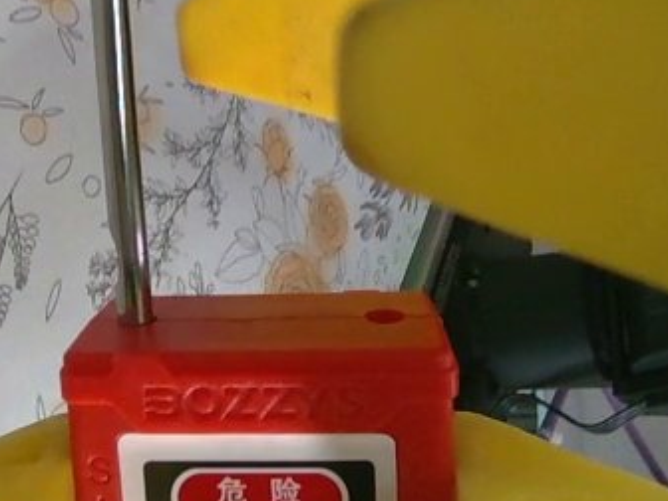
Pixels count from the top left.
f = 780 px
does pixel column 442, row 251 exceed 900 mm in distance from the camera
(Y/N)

N

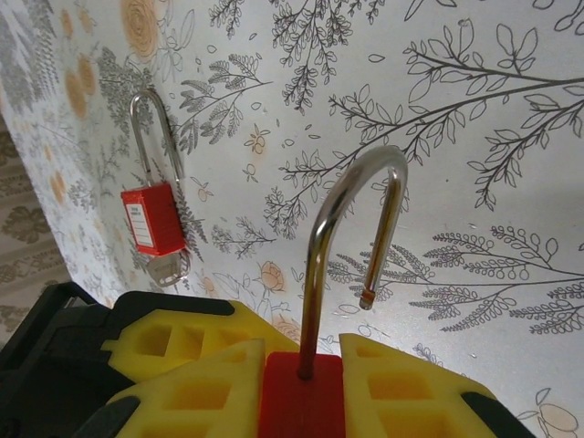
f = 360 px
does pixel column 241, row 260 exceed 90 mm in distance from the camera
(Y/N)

Y

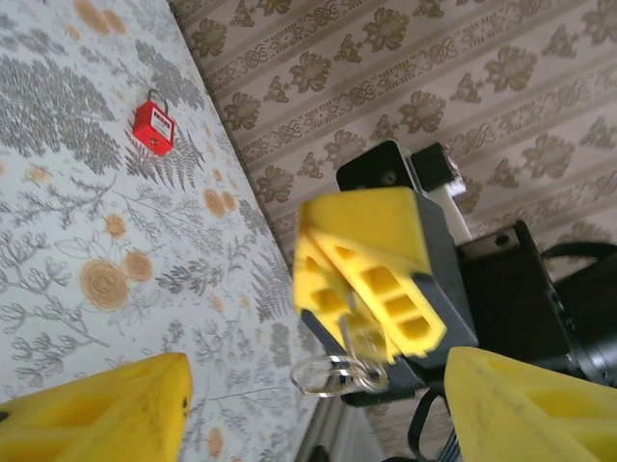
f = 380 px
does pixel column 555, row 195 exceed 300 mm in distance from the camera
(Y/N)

Y

